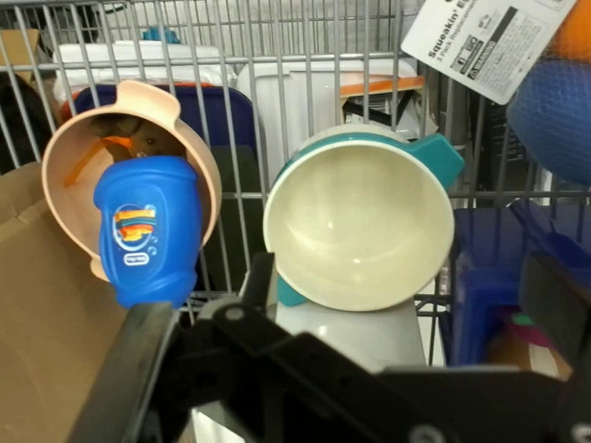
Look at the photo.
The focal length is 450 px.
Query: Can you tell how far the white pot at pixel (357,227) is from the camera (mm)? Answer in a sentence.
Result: The camera sees the white pot at pixel (357,227) at a depth of 331 millimeters.
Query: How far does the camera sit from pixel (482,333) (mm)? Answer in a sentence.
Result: In this image, the depth of pixel (482,333) is roughly 232 millimeters.
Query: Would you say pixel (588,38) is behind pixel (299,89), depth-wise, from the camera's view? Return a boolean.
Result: False
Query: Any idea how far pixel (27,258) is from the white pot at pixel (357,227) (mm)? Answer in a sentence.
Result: The direct distance between pixel (27,258) and the white pot at pixel (357,227) works out to 234 millimeters.
